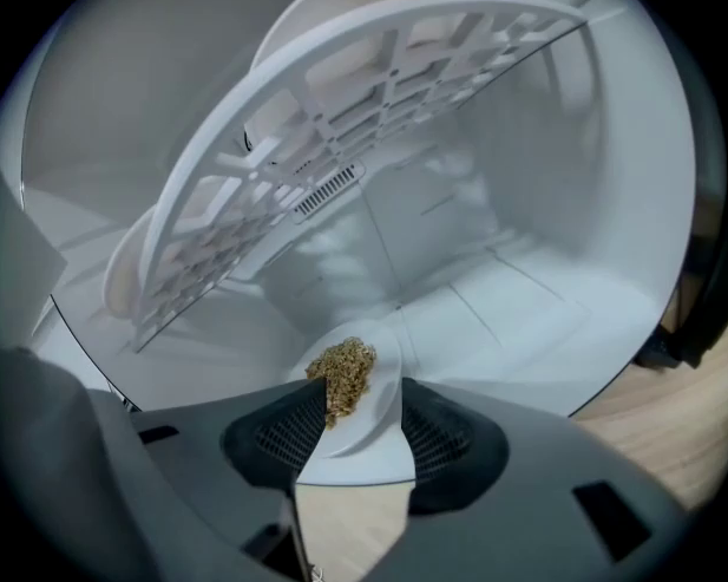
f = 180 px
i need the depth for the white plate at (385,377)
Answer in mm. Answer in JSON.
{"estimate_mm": 148}
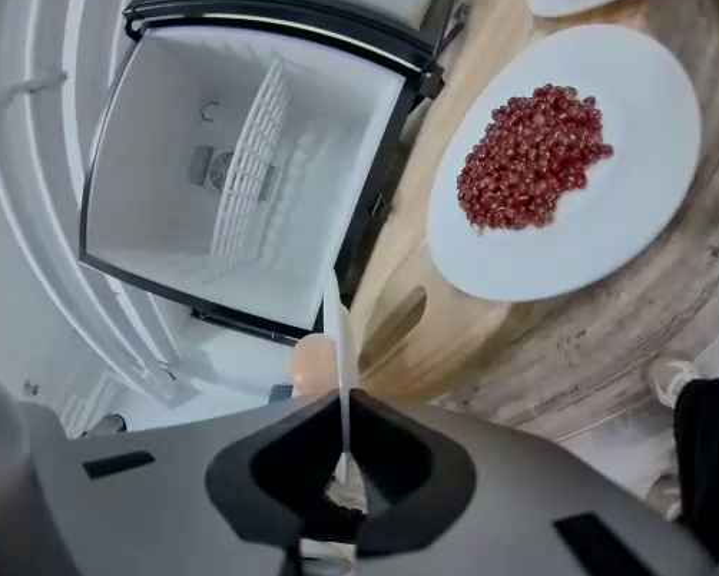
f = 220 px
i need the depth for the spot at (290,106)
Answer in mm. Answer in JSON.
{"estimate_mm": 351}
